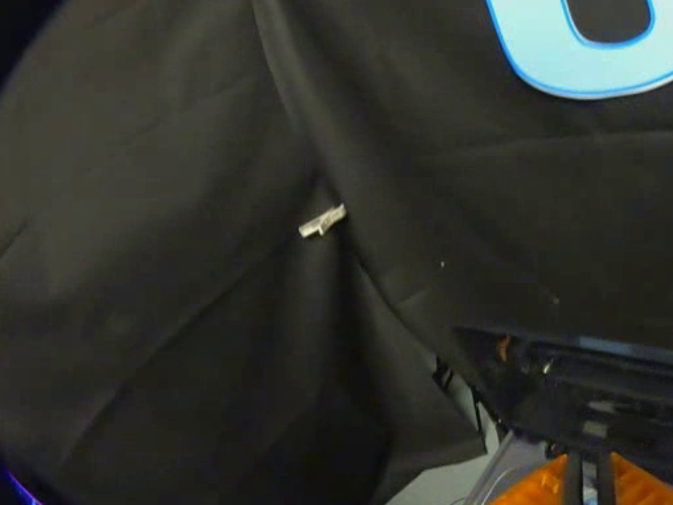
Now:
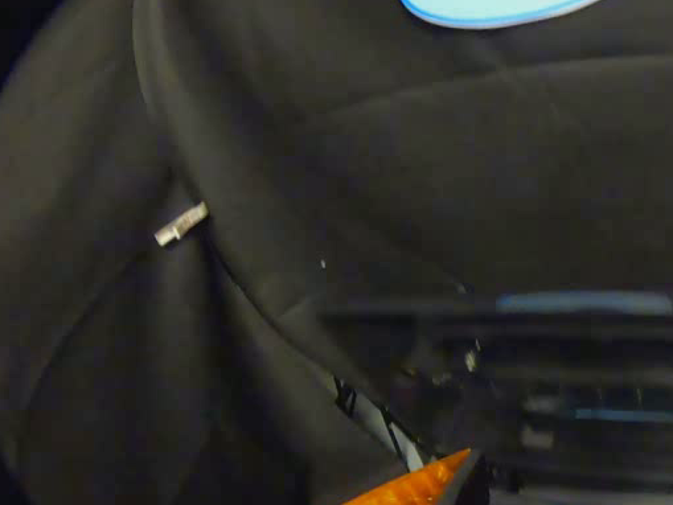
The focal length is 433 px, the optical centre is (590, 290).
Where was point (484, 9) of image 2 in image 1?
[581, 83]
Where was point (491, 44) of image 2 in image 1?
[588, 111]
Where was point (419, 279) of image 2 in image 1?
[524, 290]
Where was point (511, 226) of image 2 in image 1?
[602, 258]
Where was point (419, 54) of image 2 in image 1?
[528, 112]
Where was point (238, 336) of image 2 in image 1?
[360, 316]
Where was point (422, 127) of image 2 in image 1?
[534, 174]
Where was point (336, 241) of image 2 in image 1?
[458, 251]
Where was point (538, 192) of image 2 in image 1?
[625, 234]
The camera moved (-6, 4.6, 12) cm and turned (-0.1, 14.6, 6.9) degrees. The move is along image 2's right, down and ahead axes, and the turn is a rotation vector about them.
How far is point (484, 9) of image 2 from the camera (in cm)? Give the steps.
Match in image 1: (581, 83)
Lens distortion: too large to triangulate
Depth by eye ≈ 36.2 cm
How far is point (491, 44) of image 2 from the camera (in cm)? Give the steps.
Match in image 1: (588, 111)
Lens distortion: too large to triangulate
Depth by eye ≈ 39.3 cm
